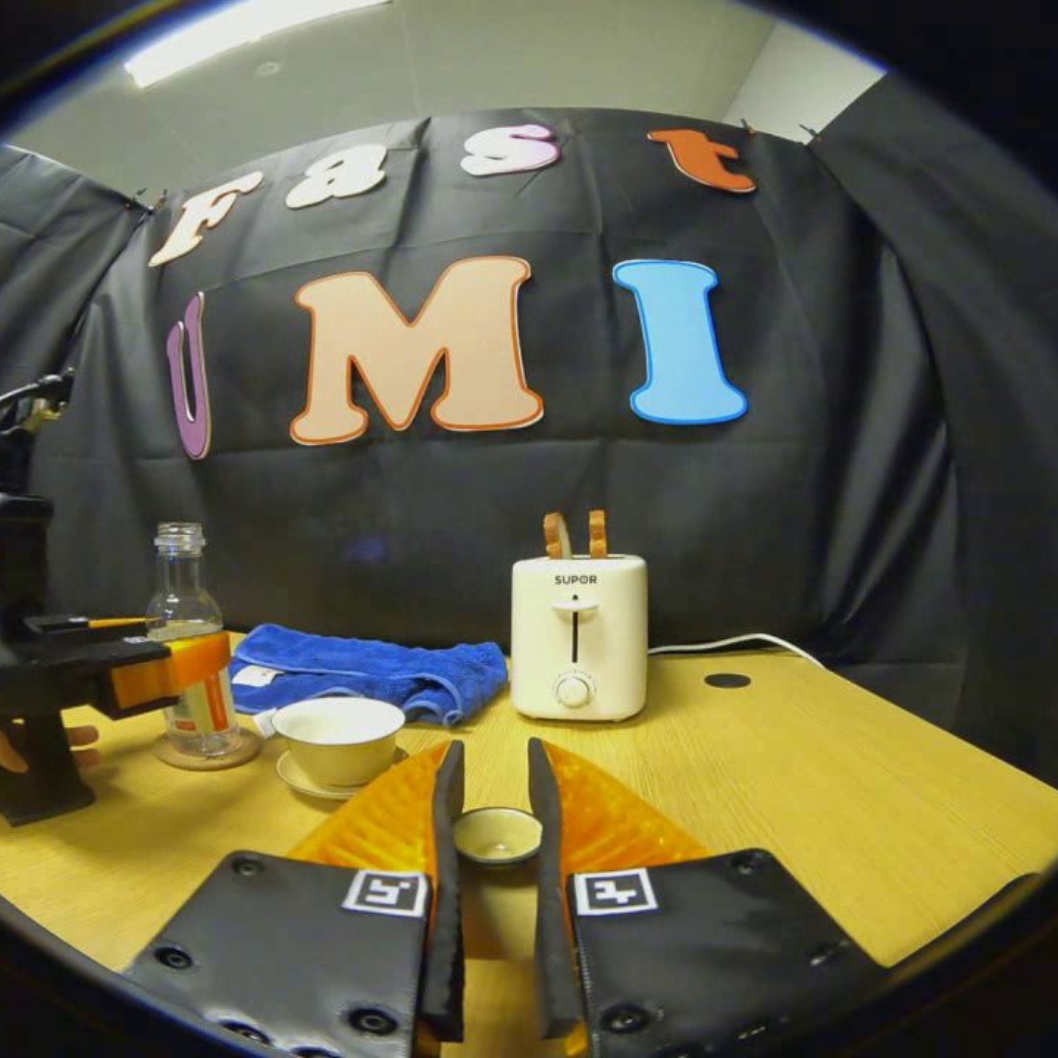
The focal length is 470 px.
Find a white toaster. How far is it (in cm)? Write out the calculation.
Position in the image: (581, 597)
Opposite edges: (512, 637), (647, 637)
Apparent span = 647 - 512 = 135 px
Actual span ≈ 12.7 cm
Depth = focal length × actual span / apparent span = 470 × 12.7 / 135 = 44.2 cm
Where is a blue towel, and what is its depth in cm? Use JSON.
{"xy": [437, 681], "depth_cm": 43.5}
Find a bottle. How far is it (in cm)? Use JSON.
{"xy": [182, 612], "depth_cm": 28.9}
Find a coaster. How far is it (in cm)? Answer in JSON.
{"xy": [169, 754], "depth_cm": 27.8}
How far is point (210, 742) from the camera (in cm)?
29.0
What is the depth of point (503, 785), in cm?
30.0
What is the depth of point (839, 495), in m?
0.542
